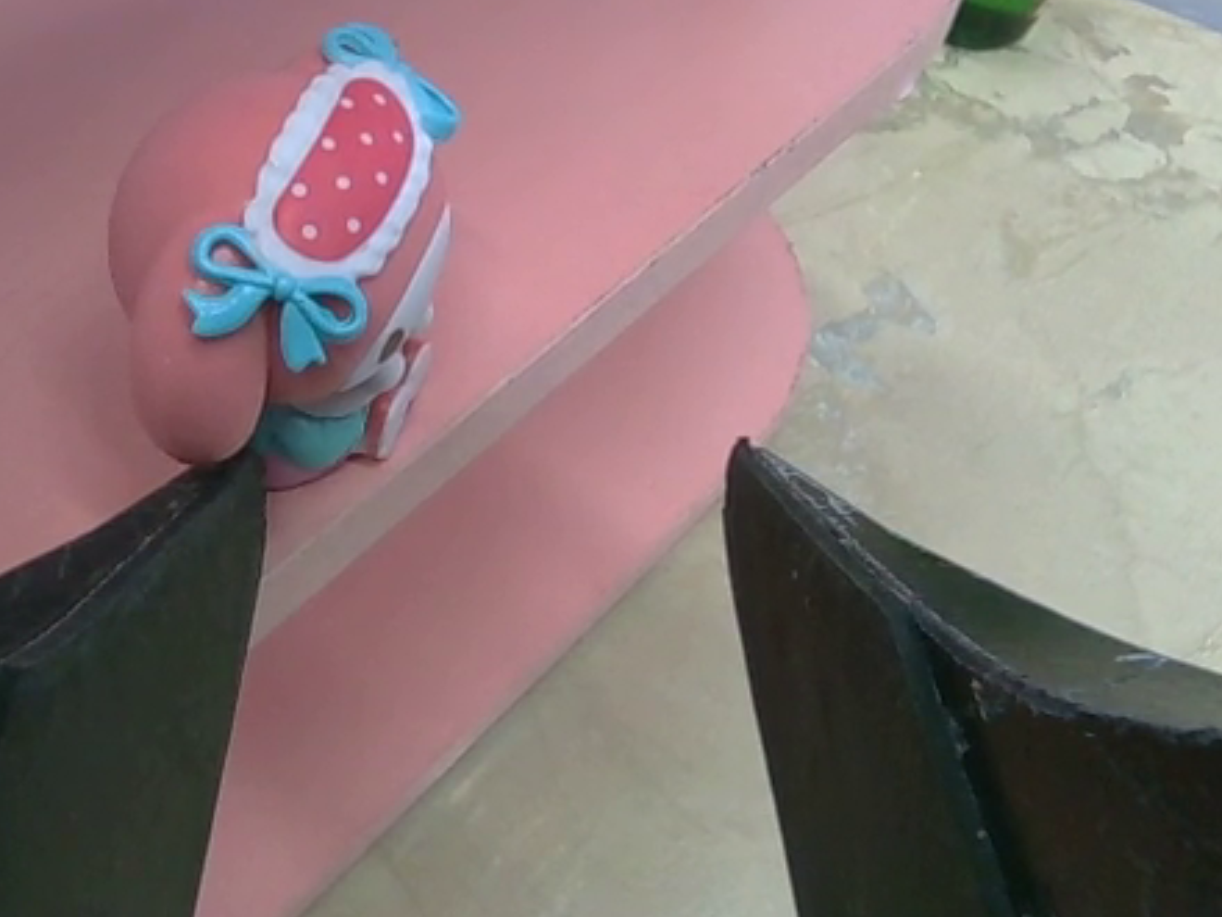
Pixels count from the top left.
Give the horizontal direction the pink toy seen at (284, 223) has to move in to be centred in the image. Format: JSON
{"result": "right"}
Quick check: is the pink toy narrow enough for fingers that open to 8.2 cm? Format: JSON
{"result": true}
